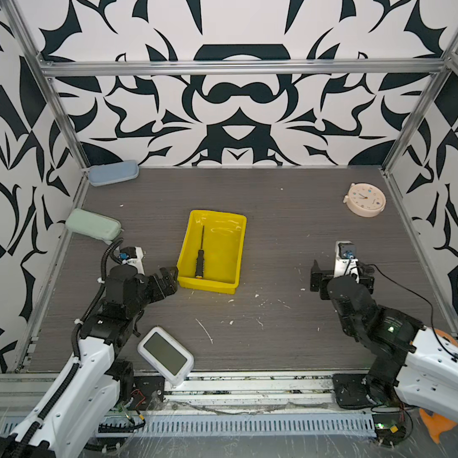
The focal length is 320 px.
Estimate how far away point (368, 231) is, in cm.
107.4
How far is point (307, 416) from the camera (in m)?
0.726
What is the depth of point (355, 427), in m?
0.711
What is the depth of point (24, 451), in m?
0.409
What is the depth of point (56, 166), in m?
1.080
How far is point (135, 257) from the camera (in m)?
0.766
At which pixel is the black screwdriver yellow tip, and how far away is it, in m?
(200, 263), 0.945 m
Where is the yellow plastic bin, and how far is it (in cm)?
(224, 238), 103.9 cm
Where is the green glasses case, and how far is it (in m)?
(96, 225), 1.039 m
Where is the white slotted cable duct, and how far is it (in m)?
(195, 425), 0.713 m
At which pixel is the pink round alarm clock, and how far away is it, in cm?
(365, 200), 110.1 cm
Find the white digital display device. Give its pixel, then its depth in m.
(160, 348), 0.781 m
